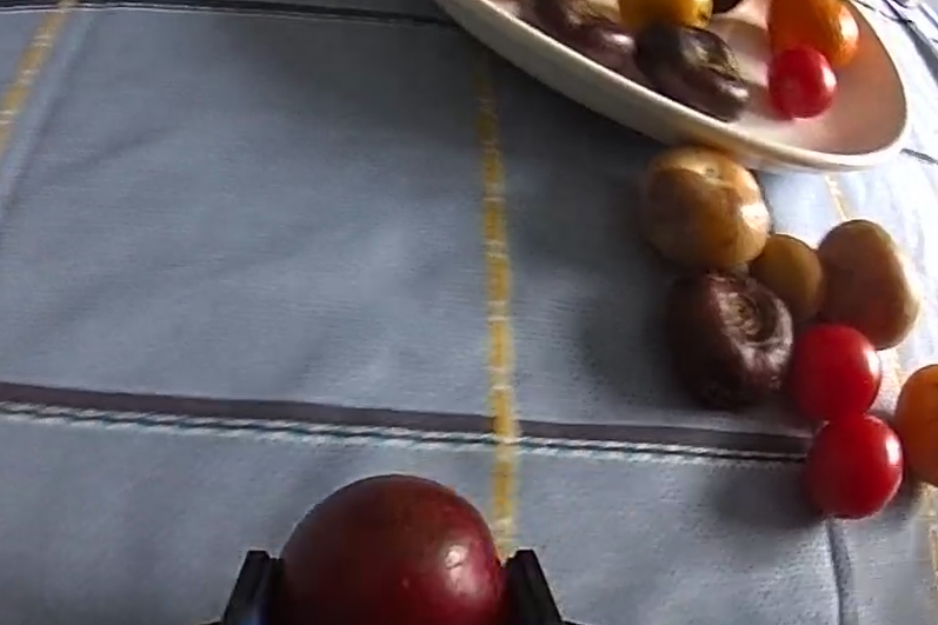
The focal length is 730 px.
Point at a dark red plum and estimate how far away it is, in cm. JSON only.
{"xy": [394, 593], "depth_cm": 10.2}
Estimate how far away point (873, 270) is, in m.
0.186
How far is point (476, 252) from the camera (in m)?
0.202
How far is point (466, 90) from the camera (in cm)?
23.3
